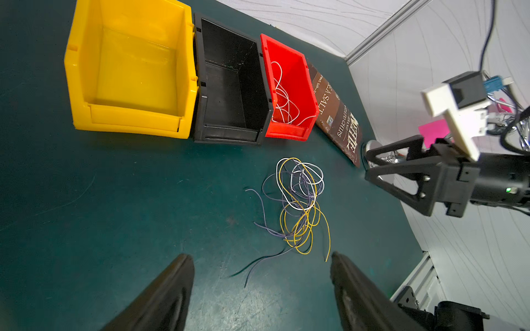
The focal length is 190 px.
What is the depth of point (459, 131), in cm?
19.9
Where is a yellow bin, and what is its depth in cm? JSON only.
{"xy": [129, 64], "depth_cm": 27.6}
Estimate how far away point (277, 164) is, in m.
0.377
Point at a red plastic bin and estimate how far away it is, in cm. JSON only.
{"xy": [297, 84], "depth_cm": 42.8}
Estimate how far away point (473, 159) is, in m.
0.202
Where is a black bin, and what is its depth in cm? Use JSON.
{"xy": [234, 102], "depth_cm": 36.5}
